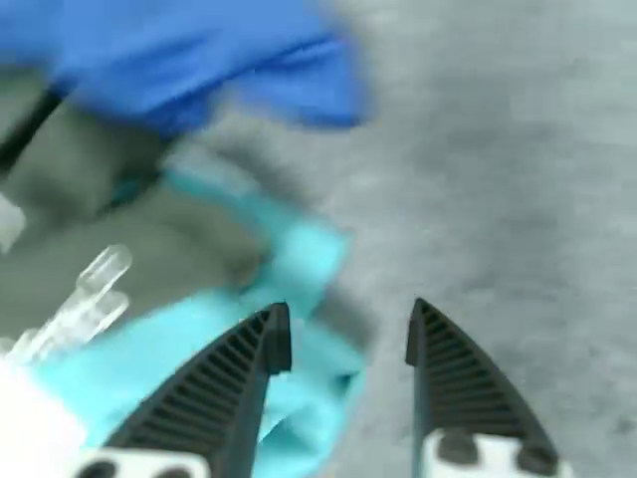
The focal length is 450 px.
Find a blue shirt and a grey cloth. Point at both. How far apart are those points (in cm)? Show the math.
Blue shirt: at (200, 60), depth ≈ 20.4 cm
Grey cloth: at (101, 199), depth ≈ 19.0 cm
Offset across the image ≈ 7.5 cm
Depth offset = 20.4 − 19.0 = 1.4 cm
Total distance = √(offset across the image² + depth offset²) = √(7.5² + 1.4²) = 7.6 cm
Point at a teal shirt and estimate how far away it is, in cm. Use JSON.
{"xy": [300, 259], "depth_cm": 24.8}
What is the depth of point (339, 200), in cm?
25.5
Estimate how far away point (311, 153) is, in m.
0.254
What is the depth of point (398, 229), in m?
0.255
